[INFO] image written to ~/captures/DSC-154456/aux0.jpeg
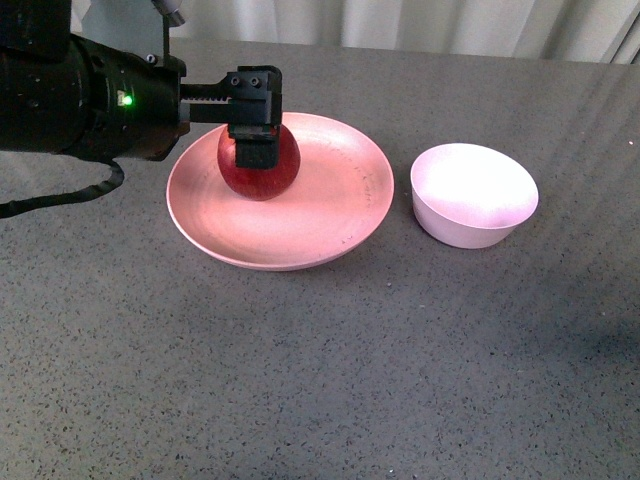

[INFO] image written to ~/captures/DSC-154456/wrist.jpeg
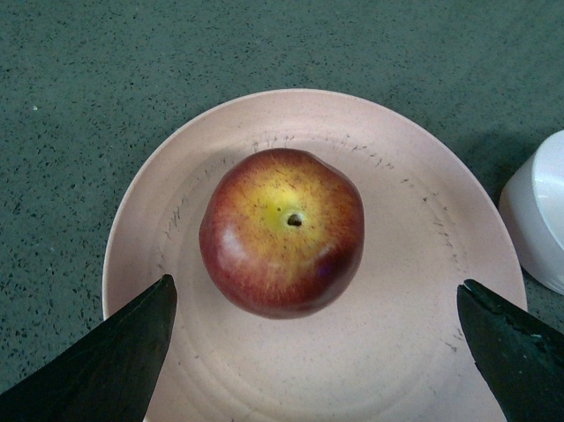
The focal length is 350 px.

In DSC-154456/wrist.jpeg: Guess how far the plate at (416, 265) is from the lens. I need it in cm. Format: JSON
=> {"answer_cm": 21.2}
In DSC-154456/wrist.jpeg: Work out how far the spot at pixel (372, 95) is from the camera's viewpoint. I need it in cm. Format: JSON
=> {"answer_cm": 27.3}
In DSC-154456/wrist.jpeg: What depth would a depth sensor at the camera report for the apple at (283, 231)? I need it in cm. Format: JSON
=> {"answer_cm": 13.5}
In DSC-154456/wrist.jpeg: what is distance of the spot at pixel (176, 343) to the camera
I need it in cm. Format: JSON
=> {"answer_cm": 17.2}
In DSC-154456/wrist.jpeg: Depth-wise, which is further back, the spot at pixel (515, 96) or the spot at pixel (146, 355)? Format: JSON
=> {"answer": "spot at pixel (515, 96)"}
